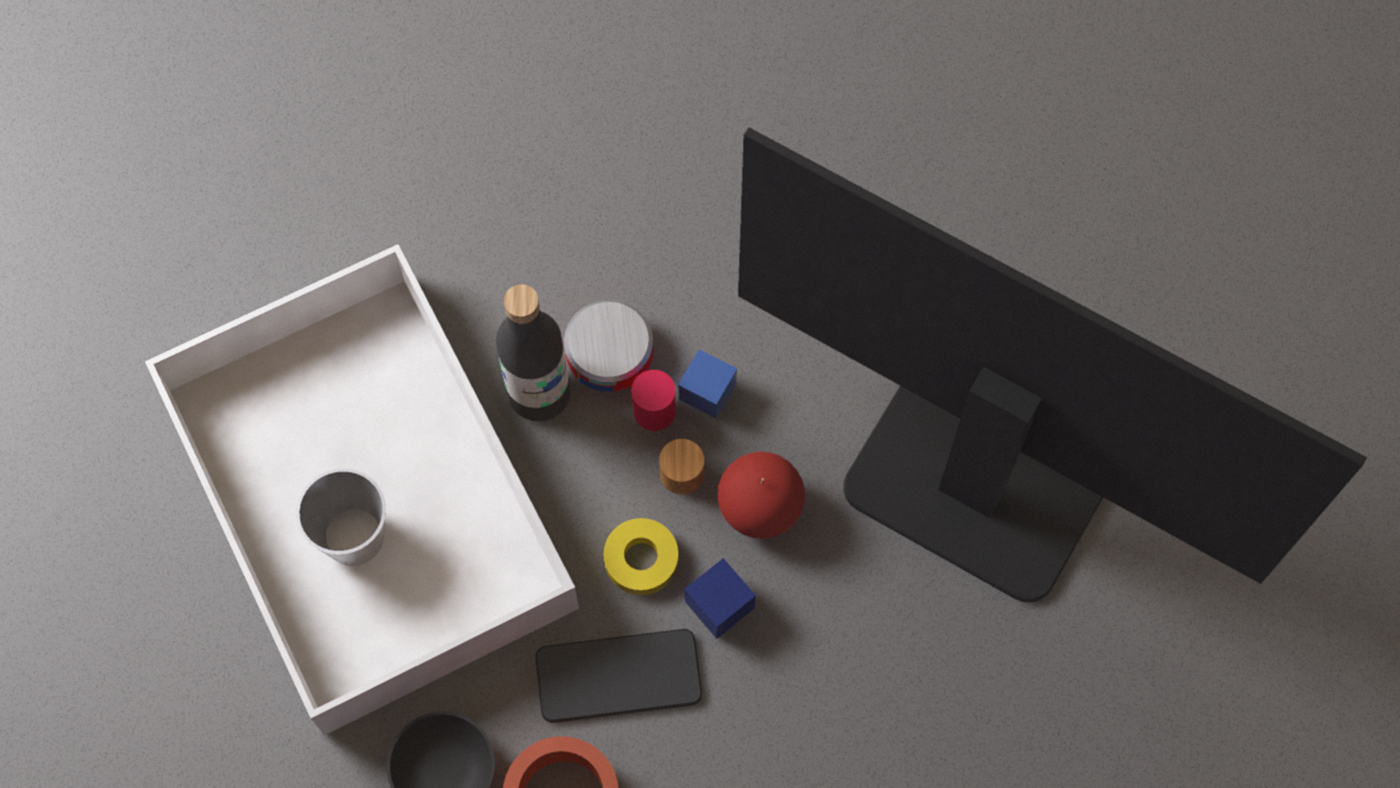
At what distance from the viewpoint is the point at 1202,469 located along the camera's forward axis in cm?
183.7

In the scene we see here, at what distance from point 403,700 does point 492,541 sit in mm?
170

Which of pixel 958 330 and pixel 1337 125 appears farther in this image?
pixel 1337 125

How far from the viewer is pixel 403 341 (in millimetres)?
2204

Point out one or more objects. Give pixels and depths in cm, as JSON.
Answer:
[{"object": "phone", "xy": [618, 675], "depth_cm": 208.4}, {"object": "cup", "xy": [343, 515], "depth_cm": 213.9}]

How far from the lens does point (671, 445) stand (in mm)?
2126

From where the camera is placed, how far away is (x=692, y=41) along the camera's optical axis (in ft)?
7.615

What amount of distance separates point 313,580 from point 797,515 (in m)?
0.456

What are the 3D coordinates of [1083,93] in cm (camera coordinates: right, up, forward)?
(38.9, 30.5, 229.9)

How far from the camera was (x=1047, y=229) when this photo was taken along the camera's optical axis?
2.247 m

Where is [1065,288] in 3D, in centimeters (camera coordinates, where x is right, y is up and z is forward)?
(35.9, 10.4, 222.5)

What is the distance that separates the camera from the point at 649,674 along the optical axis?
6.839 ft

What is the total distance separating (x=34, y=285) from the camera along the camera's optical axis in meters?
2.229

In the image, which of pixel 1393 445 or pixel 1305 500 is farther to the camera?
pixel 1393 445

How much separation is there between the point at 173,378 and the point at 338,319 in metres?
0.167

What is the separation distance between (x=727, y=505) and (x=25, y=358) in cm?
70.3

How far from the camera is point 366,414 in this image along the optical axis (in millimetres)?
2178

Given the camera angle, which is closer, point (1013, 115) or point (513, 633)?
point (513, 633)
